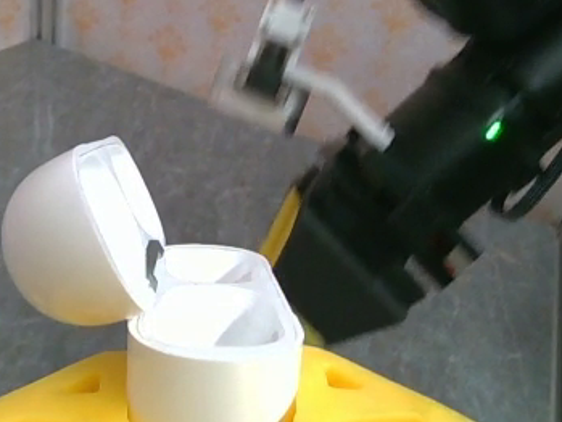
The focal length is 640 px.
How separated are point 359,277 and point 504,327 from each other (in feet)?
1.129

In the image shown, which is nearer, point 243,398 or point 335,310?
point 243,398

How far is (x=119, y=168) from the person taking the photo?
0.081 metres

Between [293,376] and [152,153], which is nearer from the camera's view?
[293,376]

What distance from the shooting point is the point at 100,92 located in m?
0.749

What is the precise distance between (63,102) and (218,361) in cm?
70.4

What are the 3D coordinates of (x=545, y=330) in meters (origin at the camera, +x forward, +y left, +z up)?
(0.568, -0.217, -0.098)

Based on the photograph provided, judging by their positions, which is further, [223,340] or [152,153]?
[152,153]

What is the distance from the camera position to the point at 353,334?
10.52 inches

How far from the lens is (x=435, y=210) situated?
245 millimetres

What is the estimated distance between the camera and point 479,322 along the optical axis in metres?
0.557

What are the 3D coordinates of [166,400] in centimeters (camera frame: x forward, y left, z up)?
(7.0, 1.3, -2.0)

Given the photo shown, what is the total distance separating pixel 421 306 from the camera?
558mm

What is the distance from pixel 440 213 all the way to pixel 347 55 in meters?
0.545

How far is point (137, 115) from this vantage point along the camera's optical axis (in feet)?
2.368

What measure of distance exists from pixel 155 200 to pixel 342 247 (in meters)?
0.367

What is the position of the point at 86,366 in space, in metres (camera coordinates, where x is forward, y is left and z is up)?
(0.083, 0.026, -0.020)

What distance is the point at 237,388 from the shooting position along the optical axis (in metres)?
0.069

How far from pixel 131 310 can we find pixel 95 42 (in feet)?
2.894

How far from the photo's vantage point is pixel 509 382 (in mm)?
509

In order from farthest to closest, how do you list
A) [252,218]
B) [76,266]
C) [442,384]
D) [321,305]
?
[252,218], [442,384], [321,305], [76,266]

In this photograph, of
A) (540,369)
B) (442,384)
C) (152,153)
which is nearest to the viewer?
(442,384)

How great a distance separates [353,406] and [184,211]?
525mm
